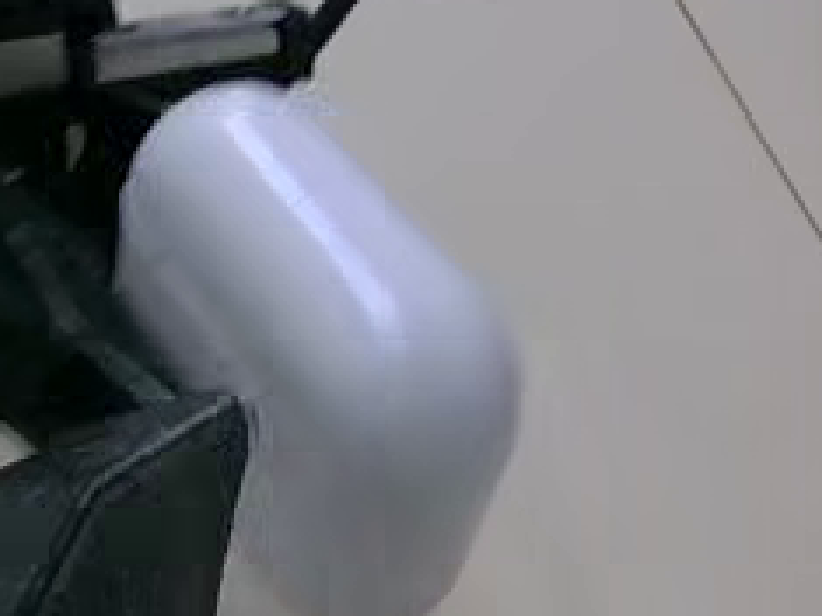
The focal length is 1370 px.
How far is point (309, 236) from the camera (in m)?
0.124
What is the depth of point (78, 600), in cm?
7.1
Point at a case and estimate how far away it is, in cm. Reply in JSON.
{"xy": [313, 355], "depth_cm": 11.8}
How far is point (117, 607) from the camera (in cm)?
7.6
